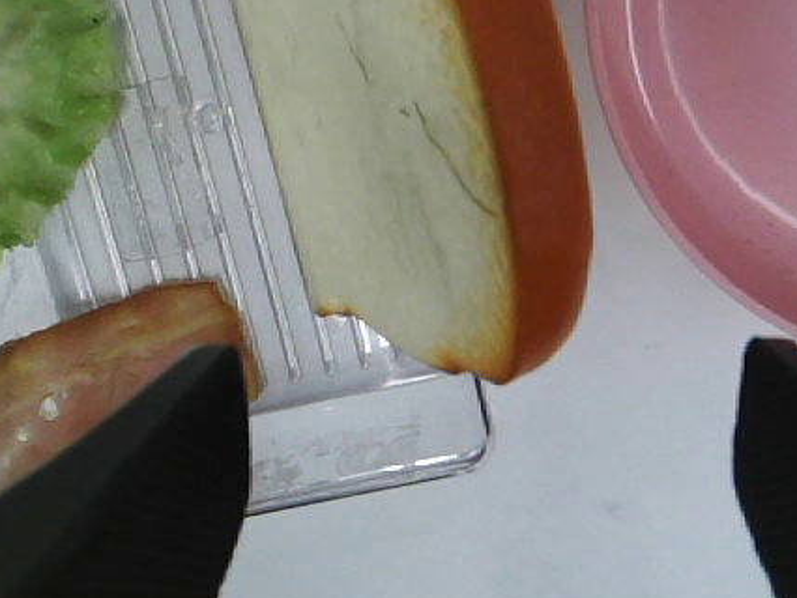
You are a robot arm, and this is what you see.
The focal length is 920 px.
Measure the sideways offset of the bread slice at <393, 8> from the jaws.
left: 1.6 centimeters

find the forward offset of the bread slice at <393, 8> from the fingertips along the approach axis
6.8 centimeters

